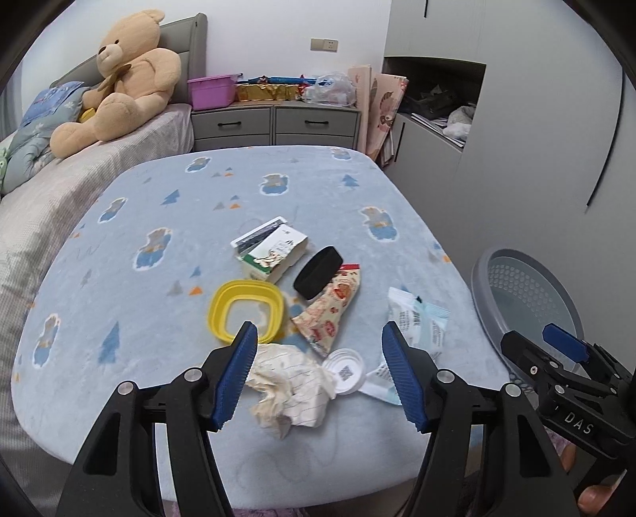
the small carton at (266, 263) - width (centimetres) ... 4
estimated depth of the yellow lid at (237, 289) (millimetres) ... 250
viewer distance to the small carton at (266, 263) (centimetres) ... 25
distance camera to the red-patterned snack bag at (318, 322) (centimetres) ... 19
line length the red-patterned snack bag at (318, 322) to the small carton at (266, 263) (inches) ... 4
